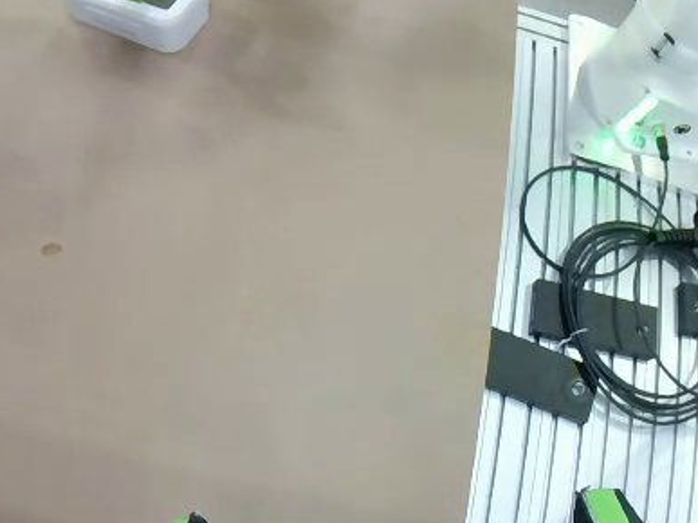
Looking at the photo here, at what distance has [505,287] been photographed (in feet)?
2.23

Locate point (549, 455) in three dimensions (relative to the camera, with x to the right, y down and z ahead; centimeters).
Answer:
(20.5, 19.5, 62.5)

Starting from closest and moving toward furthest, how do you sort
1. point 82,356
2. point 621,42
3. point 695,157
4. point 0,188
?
point 82,356, point 0,188, point 621,42, point 695,157

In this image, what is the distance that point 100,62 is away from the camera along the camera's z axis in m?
0.56

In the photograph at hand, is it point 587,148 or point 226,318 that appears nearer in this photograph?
point 226,318

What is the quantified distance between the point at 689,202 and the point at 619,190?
0.10 meters

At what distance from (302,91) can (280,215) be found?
12.6 centimetres

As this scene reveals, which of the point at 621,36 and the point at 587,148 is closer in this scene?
the point at 621,36

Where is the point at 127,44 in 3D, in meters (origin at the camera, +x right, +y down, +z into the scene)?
(-0.207, -0.208, 0.572)

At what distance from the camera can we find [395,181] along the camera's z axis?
1.799 ft

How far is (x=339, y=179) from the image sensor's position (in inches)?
21.37

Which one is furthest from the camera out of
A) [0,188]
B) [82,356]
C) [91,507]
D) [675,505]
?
[675,505]

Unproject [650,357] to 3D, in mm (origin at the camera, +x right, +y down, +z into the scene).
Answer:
(333, 101, 664)

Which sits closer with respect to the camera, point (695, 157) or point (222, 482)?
point (222, 482)

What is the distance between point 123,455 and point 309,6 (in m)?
0.44

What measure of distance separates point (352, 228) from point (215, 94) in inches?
6.86

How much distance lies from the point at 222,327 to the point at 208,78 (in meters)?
0.23

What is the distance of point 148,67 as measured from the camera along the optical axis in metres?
0.56

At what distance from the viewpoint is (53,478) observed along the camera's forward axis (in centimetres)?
42.7

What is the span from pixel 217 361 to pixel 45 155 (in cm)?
23.9

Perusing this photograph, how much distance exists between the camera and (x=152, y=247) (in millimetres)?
501

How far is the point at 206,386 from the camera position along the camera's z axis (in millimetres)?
467

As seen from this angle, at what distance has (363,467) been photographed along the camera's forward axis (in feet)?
1.50
